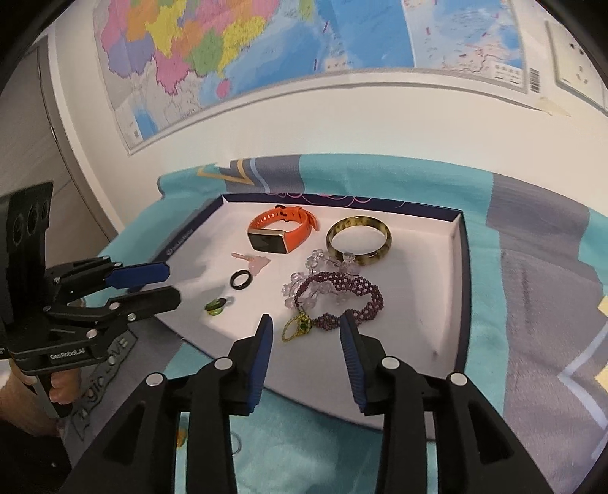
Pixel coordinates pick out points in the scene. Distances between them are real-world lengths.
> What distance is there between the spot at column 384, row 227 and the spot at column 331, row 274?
7.9 cm
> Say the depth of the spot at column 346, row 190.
29.3 cm
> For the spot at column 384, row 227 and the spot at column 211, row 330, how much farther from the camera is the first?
2.8 cm
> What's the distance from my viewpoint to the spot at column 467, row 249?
14.5 cm
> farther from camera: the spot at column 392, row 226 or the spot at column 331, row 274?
the spot at column 392, row 226
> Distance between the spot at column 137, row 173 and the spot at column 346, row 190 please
70.1 cm
